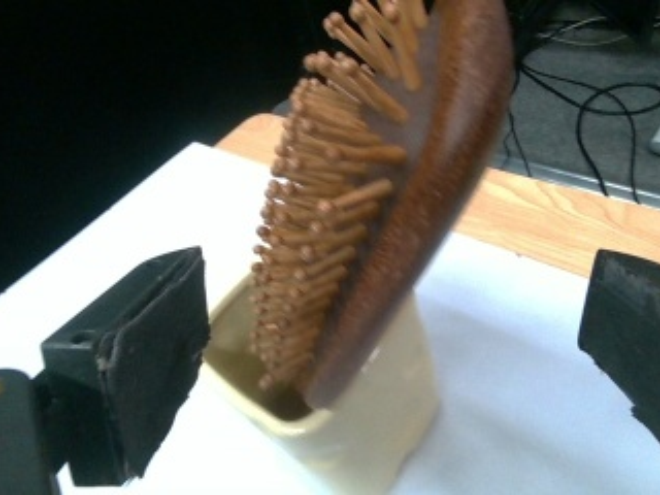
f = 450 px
### Report the depth value at the point at <520, 77>. Tell me briefly.
The estimated depth of the point at <520, 77> from the camera is 152.0 cm.

### Report the depth value at the wooden hairbrush at <380, 194>. Tell me briefly.
The estimated depth of the wooden hairbrush at <380, 194> from the camera is 9.8 cm.

### Report the depth value at the point at <324, 265>. Tell me briefly.
The estimated depth of the point at <324, 265> from the camera is 10.6 cm.

### Report the depth value at the point at <609, 62>. Tell me briefly.
The estimated depth of the point at <609, 62> from the camera is 142.8 cm.

